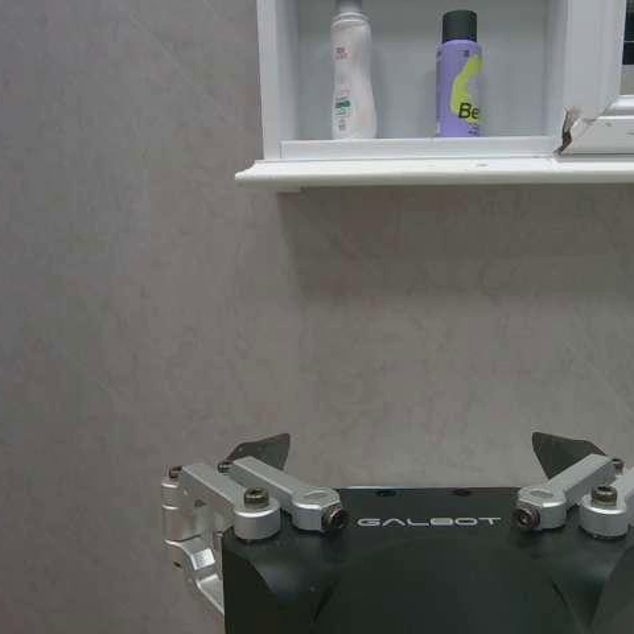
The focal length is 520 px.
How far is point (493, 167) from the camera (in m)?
0.467
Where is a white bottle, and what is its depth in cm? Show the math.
Pixel: (354, 115)
Opposite edges: (334, 69), (370, 69)
Size in pixels = 370 - 334 = 36 px
Actual size ≈ 3.5 cm
Depth = focal length · actual size / size in pixels = 520 · 3.5 / 36 = 50.6 cm
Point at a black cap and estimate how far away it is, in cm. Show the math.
Pixel: (457, 23)
Opposite edges: (443, 27), (476, 27)
Size in pixels = 476 - 443 = 33 px
Actual size ≈ 3.2 cm
Depth = focal length · actual size / size in pixels = 520 · 3.2 / 33 = 50.4 cm
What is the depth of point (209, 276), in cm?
63.8
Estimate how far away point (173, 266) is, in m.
0.639
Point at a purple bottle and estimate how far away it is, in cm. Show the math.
Pixel: (457, 58)
Opposite edges: (437, 73), (481, 74)
Size in pixels = √((481 - 437)² + (74 - 73)²) = 44 px
Actual size ≈ 4.2 cm
Depth = focal length · actual size / size in pixels = 520 · 4.2 / 44 = 49.6 cm
